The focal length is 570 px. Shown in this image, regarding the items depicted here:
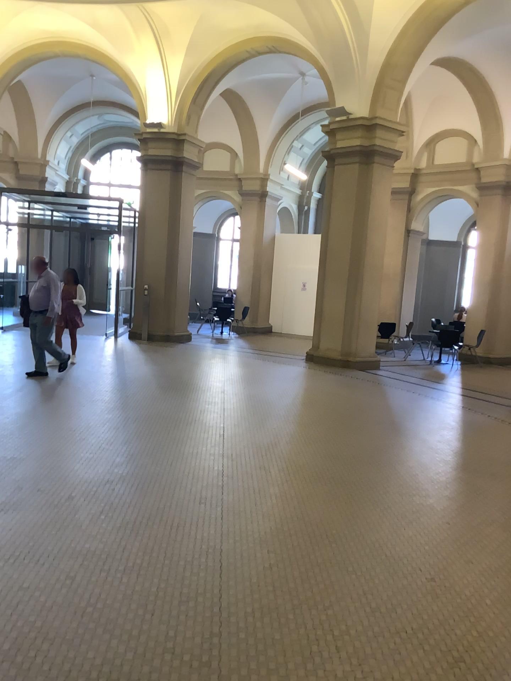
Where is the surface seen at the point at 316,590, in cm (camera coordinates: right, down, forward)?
(32, 133, 292)

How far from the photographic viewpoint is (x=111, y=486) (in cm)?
413

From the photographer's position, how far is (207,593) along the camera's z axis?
2838 millimetres

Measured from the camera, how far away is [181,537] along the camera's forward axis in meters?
3.42

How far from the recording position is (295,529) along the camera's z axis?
3615mm

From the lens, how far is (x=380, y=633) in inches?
103

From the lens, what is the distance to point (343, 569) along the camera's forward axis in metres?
3.15

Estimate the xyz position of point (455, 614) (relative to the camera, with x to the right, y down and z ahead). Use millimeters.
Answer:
(994, 1396, 2807)

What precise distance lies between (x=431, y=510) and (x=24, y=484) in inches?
115

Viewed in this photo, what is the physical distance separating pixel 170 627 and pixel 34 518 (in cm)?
141

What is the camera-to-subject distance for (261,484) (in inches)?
172

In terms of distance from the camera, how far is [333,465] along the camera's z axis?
4887 millimetres

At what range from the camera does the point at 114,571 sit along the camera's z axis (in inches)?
117

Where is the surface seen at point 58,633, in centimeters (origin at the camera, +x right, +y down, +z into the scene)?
(-85, 130, 245)
